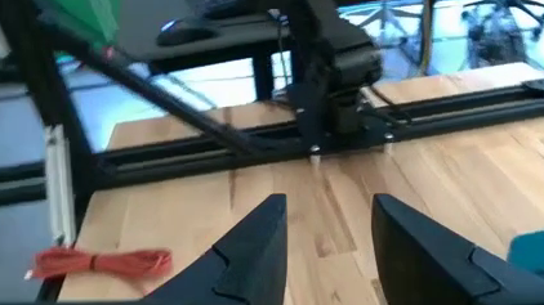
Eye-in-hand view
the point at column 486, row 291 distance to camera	5.8 centimetres
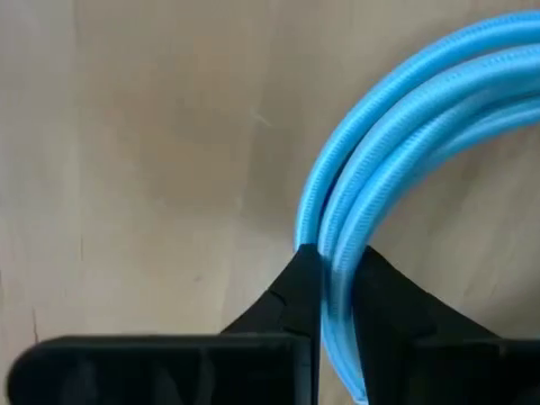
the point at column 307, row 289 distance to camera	7.6 centimetres
